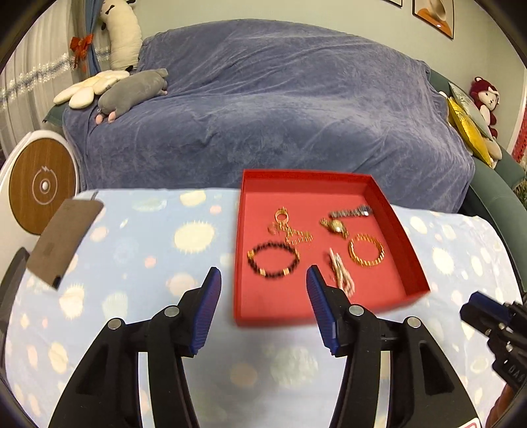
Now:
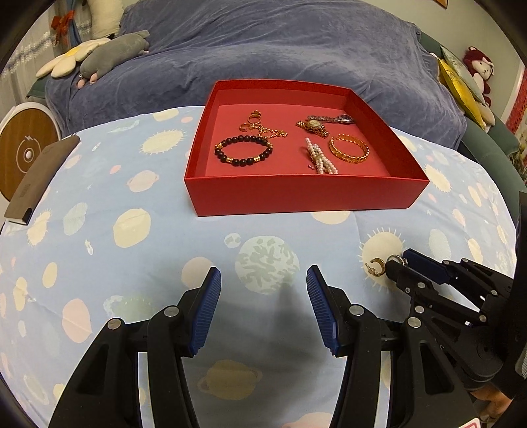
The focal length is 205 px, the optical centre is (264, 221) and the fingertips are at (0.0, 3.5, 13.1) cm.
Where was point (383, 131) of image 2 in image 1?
[397, 228]
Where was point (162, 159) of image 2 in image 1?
[198, 261]
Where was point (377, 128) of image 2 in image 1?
[392, 223]
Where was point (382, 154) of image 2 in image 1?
[394, 252]
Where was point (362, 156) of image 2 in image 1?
[377, 259]
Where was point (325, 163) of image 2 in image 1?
[345, 276]
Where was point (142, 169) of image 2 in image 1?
[178, 269]
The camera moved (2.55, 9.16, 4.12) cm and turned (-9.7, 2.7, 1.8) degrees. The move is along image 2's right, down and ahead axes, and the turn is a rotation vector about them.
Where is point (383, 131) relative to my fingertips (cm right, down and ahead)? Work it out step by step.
Same point in image 1: (397, 228)
Lens distortion: too large to triangulate
Estimated depth ~ 23.0 cm
Right of the camera ~ 16.6 cm
Down from the camera ~ -12.6 cm
From the fingertips = (right, down, depth) - fingertips = (16.6, -12.6, 23.0) - (0.0, 3.5, 13.1) = (16.6, -16.1, 9.9) cm
If I closed now, would that point be between the fingertips? no
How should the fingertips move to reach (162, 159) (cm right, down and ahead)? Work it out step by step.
Same point in image 1: (198, 261)
Lens distortion: too large to triangulate
Estimated depth ~ 22.7 cm
Right of the camera ~ -12.9 cm
Down from the camera ~ -7.9 cm
From the fingertips = (right, down, depth) - fingertips = (-12.9, -7.9, 22.7) - (0.0, 3.5, 13.1) = (-12.9, -11.4, 9.6) cm
If I closed now, would that point be between the fingertips? no
